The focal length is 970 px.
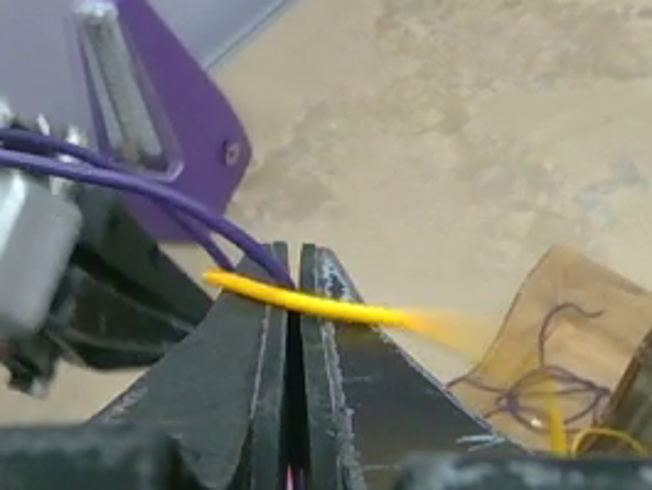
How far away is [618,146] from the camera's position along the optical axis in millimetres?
719

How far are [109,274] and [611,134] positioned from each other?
0.486 metres

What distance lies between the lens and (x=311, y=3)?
0.885 metres

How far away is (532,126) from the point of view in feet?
2.451

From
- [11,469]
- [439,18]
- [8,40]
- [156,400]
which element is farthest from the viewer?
[439,18]

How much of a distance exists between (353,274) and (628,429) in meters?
0.218

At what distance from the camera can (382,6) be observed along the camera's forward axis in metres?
0.862

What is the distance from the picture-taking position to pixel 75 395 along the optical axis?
0.696m

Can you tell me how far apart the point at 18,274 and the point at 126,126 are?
1.390 feet

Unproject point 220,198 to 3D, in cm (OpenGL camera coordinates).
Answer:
(-8.3, 3.7, -75.4)

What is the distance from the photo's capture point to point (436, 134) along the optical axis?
0.762m

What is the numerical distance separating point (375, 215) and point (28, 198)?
1.534 feet

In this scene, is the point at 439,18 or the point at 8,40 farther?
the point at 439,18

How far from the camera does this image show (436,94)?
78.5 cm

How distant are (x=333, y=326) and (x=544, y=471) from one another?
0.074m

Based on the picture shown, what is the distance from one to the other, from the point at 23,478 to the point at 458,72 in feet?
2.578

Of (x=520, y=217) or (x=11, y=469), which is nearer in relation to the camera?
(x=11, y=469)

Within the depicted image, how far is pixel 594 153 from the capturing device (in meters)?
0.719

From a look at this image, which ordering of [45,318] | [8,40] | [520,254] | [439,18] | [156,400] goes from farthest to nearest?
[439,18] → [8,40] → [520,254] → [45,318] → [156,400]

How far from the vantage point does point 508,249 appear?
68.9 cm

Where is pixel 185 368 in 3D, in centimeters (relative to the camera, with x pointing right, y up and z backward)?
(-1.4, -1.2, -9.5)

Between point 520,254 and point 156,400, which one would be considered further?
point 520,254

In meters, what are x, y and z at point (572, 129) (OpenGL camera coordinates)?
(0.187, 0.089, -0.738)
